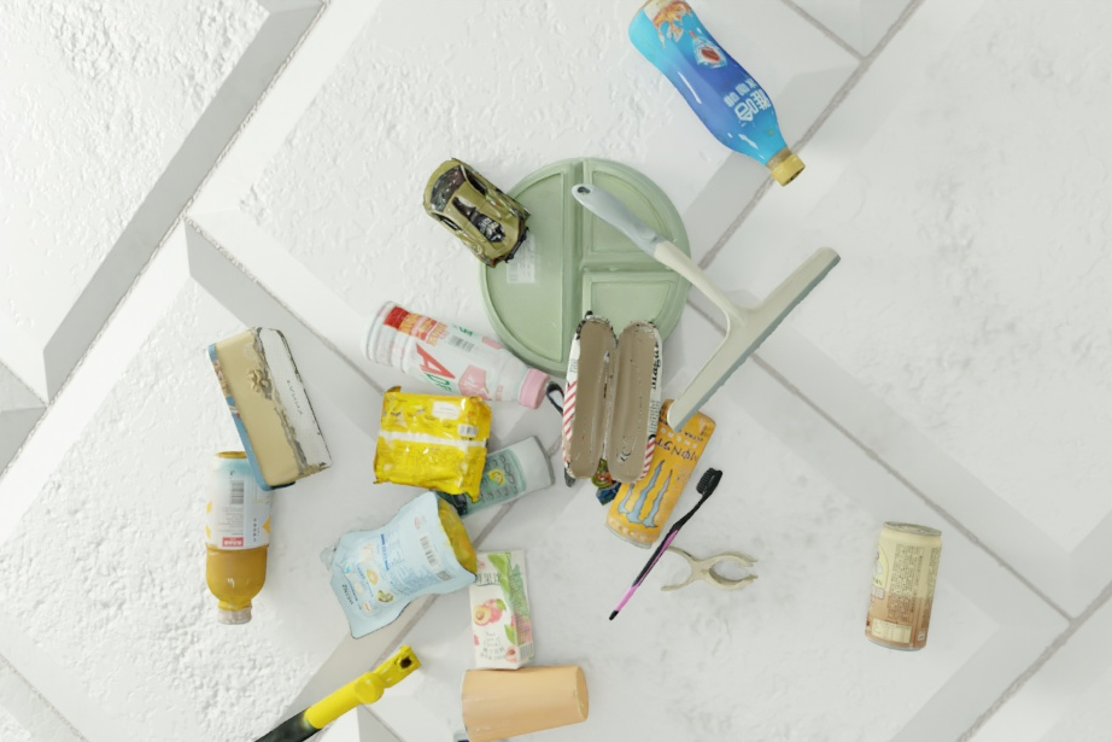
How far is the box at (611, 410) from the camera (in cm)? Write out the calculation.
Edge pixels: (609, 324), (594, 485)
Real size across the view ≈ 15.8 cm
Size in the image = √((609 − 594)² + (485 − 324)²) = 162 px
Focal length ≈ 1110 px
Distance from the camera = focal length × real size / size in the image = 1110 × 15.8 / 162 = 108.3 cm
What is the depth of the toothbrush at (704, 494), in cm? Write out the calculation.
Edge pixels: (714, 467), (611, 620)
Real size across the view ≈ 18.7 cm
Size in the image = √((714 − 611)² + (620 − 467)²) = 184 px
Distance from the camera = focal length × real size / size in the image = 1110 × 18.7 / 184 = 112.8 cm
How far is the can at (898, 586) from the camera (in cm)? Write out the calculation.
Edge pixels: (912, 524), (893, 648)
Real size across the view ≈ 12.1 cm
Size in the image = √((912 − 893)² + (648 − 524)²) = 125 px
Distance from the camera = focal length × real size / size in the image = 1110 × 12.1 / 125 = 107.4 cm
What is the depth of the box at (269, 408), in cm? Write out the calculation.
Edge pixels: (240, 332), (297, 481)
Real size across the view ≈ 17.2 cm
Size in the image = √((297 − 240)² + (481 − 332)²) = 160 px
Distance from the camera = focal length × real size / size in the image = 1110 × 17.2 / 160 = 119.3 cm
